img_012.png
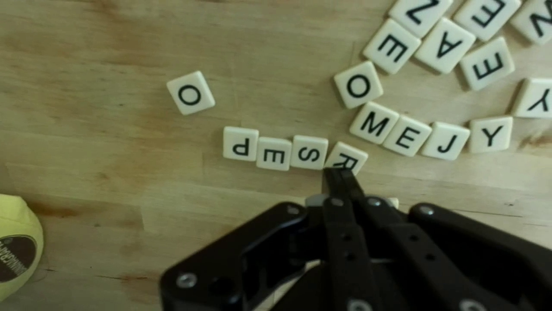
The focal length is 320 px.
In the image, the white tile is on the right.
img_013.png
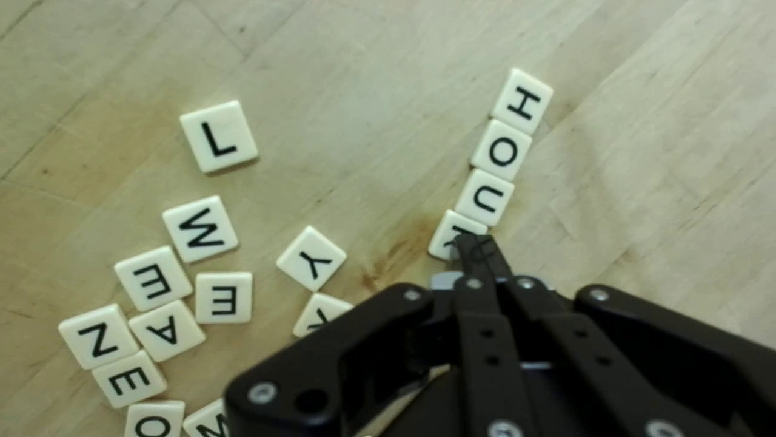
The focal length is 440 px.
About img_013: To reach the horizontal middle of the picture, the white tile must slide right.
